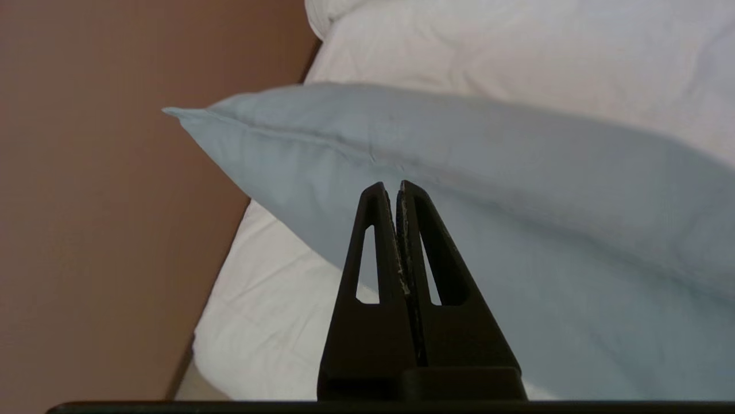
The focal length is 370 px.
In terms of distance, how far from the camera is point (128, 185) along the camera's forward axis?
128.4 cm

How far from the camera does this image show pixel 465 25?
0.658m

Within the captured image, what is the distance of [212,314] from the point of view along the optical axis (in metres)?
0.710

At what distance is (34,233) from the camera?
1057mm

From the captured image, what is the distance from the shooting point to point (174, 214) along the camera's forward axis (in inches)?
56.09

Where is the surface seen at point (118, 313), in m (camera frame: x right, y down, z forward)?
(-0.877, 0.366, 1.288)

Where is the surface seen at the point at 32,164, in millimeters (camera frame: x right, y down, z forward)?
(-946, -126, 1034)

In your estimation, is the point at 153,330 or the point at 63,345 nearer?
the point at 63,345

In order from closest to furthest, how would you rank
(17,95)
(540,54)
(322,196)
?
(322,196) < (540,54) < (17,95)

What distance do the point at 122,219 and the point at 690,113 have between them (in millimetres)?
1505

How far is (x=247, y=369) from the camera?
24.35 inches

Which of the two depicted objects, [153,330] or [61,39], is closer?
[61,39]

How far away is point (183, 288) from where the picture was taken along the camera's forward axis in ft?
4.867

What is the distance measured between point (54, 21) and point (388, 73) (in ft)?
3.389

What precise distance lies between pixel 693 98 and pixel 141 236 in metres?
1.523

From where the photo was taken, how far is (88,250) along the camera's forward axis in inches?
46.96

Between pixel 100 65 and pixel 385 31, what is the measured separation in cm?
99.6

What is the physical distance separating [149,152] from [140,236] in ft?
0.997

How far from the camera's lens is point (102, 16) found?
1.171 meters

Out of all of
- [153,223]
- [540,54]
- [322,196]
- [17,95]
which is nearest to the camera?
[322,196]

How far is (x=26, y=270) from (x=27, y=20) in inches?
27.43

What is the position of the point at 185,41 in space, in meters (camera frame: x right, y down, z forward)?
(-0.687, -0.626, 1.381)
